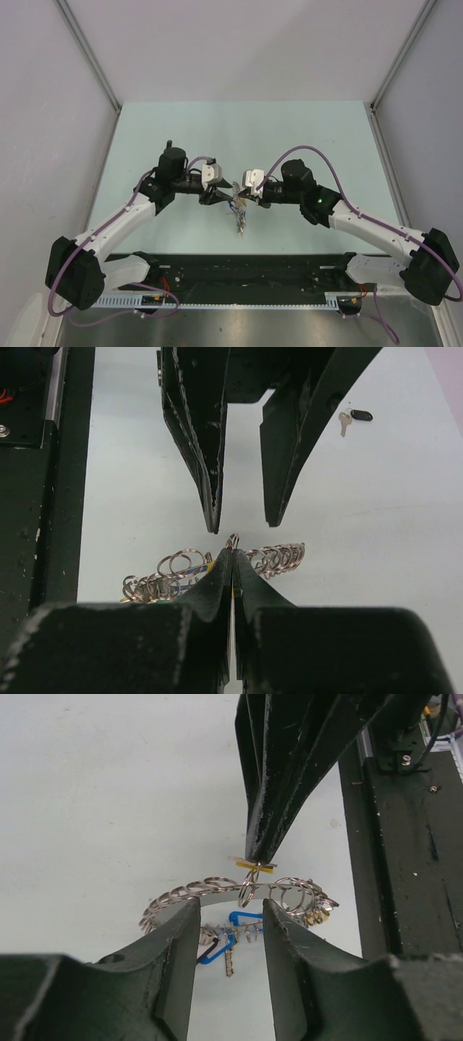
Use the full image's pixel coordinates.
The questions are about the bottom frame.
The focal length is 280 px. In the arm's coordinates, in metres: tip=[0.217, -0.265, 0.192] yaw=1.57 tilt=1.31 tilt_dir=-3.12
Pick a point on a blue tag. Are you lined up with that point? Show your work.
Blue tag: at (215, 955)
Where the gripper would land, going straight down: (247, 952)
Offset right in the picture ≈ -0.036 m
Offset up in the picture ≈ -0.002 m
Picture right, in the arm's axes = (cos(yaw), sin(yaw)) = (cos(1.57), sin(1.57)) = (0.001, 1.000)
Picture up, in the arm's axes = (-sin(yaw), cos(yaw)) = (-1.000, 0.001)
Move = offset right × picture right + offset up × picture up = -0.036 × (0.001, 1.000) + (-0.002) × (-1.000, 0.001) = (0.002, -0.036) m
Goal = tip + move = (0.217, -0.265) + (0.002, -0.036) = (0.219, -0.301) m
Distance to move = √(0.002² + (-0.036)²) = 0.036 m
Lined up (within 0.02 m)? 0.036 ≥ 0.02, so no
